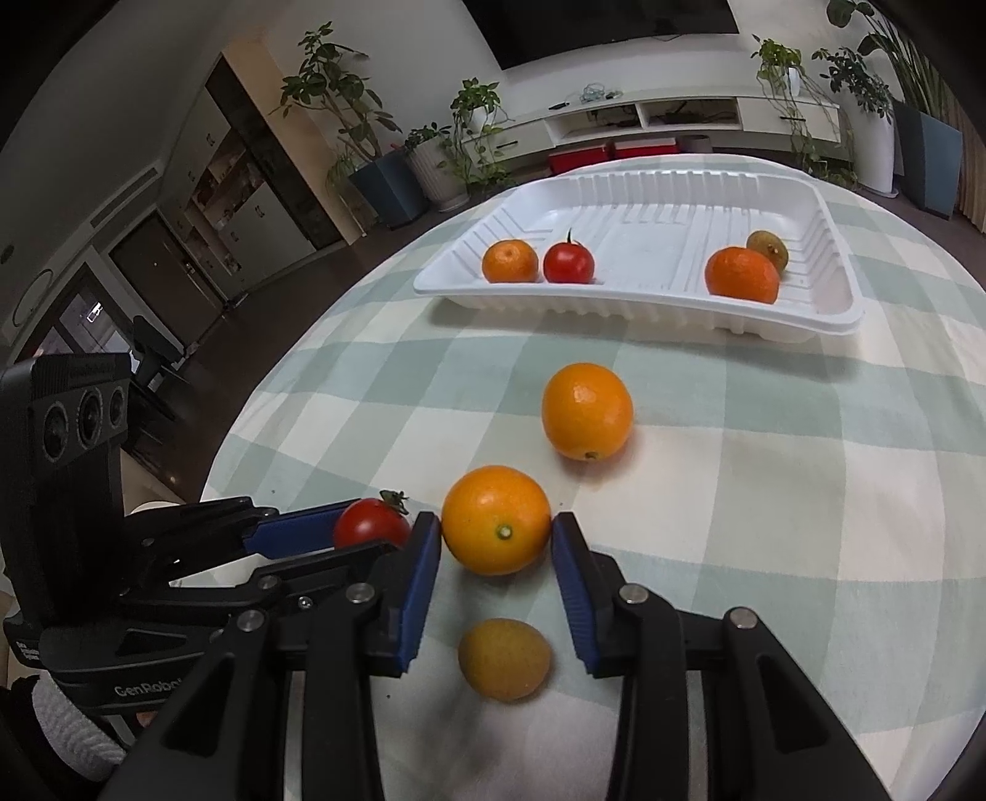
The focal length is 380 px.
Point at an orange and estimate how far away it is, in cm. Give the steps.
Position in the image: (494, 512)
Endpoints: (441, 520), (550, 520)
Size in pixels = 550 - 441 = 109 px
Real size: about 3.4 cm
Distance = focal length * real size / size in pixels = 380 * 3.4 / 109 = 11.9 cm
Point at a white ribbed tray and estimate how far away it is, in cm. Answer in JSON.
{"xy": [652, 229], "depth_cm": 24.3}
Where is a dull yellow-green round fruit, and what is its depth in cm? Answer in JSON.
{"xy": [505, 657], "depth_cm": 9.1}
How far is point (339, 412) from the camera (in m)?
0.24
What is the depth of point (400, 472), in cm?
18.6
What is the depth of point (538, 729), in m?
0.09
